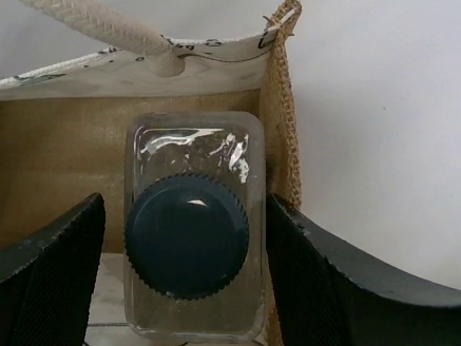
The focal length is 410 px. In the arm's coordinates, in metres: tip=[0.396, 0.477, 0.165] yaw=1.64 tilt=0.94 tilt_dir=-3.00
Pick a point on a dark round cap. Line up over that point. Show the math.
Dark round cap: pixel (187, 236)
Going straight down, the gripper lands at: (182, 199)
Offset right in the picture: about 0.005 m
Offset up in the picture: about -0.007 m
Picture right, in the arm's axes = (cos(yaw), sin(yaw)) = (cos(1.64), sin(1.64)) = (-0.069, 0.998)
Picture up, in the arm's axes = (-sin(yaw), cos(yaw)) = (-0.998, -0.069)
Move = offset right * picture right + offset up * picture up = 0.005 * (-0.069, 0.998) + (-0.007) * (-0.998, -0.069) = (0.007, 0.005) m
New position = tip + move = (0.396, 0.477) + (0.007, 0.005) = (0.403, 0.482) m
Length of the move = sqrt(0.007^2 + 0.005^2) = 0.009 m
Lined up to begin with (within 0.02 m)? 0.009 < 0.02, so yes
